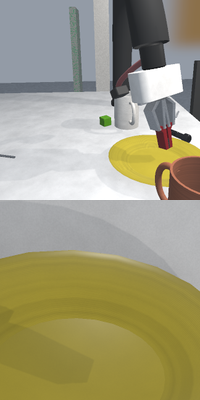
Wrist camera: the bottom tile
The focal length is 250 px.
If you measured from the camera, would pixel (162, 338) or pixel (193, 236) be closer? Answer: pixel (193, 236)
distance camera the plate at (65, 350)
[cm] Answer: 15.1
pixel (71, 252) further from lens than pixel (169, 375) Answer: no
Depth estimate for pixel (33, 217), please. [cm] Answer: 11.6
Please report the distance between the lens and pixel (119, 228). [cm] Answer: 11.9
